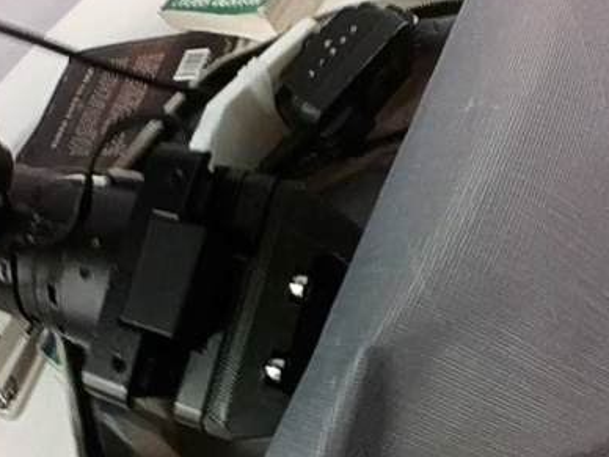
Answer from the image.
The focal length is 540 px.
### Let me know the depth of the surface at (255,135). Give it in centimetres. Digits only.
16.7

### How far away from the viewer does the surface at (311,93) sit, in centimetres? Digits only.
16.2

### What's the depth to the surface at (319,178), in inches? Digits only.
7.4

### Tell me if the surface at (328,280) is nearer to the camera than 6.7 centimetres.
no

